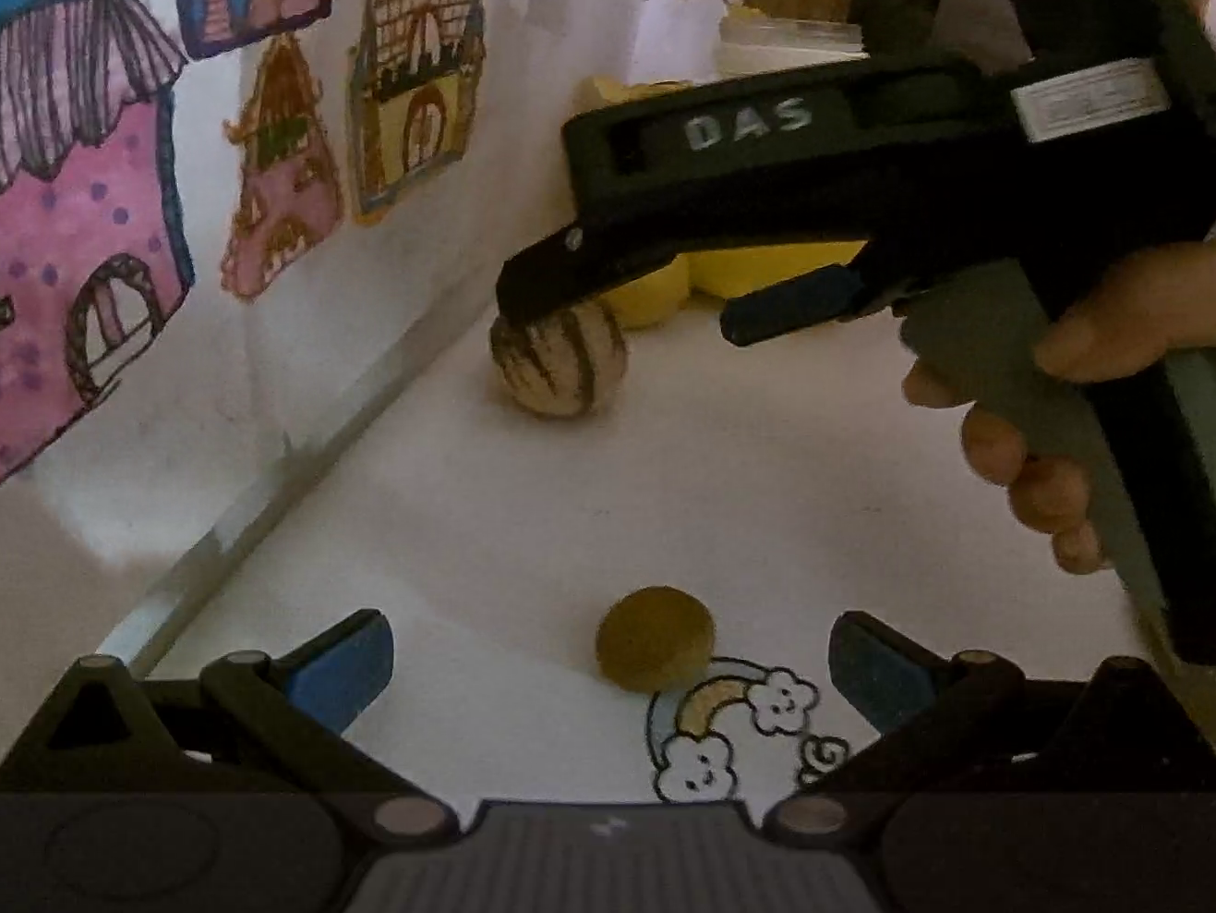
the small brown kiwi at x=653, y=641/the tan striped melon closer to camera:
The small brown kiwi
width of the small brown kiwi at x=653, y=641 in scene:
3.0 centimetres
